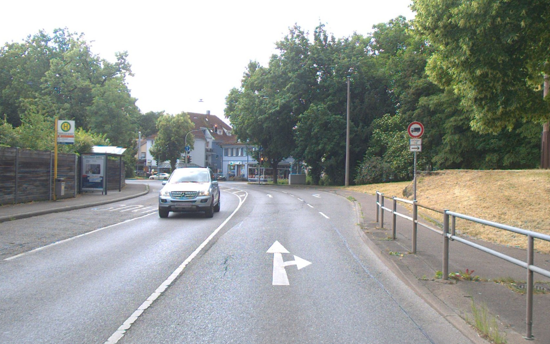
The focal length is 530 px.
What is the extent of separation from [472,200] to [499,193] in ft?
3.62

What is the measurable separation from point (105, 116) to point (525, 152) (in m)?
32.1

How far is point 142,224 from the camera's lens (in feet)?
54.2

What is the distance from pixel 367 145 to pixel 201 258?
44389 millimetres

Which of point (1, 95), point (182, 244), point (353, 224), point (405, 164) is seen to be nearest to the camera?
point (182, 244)

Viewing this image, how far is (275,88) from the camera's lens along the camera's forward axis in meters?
62.5

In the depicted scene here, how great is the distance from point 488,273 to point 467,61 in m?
4.68

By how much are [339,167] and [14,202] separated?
36.1 meters

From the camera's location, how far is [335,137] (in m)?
50.9

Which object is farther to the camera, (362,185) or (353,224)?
(362,185)

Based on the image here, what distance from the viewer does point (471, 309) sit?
19.5 ft

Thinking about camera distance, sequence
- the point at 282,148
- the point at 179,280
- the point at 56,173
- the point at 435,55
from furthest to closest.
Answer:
1. the point at 282,148
2. the point at 56,173
3. the point at 435,55
4. the point at 179,280

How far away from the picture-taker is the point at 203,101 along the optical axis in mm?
45741

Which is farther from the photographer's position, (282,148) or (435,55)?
(282,148)

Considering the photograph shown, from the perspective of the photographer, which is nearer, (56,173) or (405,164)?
(56,173)

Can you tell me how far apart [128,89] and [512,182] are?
3732 centimetres

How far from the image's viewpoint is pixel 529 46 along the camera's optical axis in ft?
35.8

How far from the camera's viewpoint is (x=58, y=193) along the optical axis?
23.3 metres

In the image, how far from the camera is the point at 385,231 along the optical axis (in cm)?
1310

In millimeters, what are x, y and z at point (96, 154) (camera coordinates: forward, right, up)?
(30588, -10247, 953)

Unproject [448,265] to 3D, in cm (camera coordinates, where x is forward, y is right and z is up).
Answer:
(830, 275, -142)

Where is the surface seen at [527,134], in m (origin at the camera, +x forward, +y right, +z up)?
(37.59, 18.19, 2.54)

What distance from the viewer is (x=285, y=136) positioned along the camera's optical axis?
6009 cm
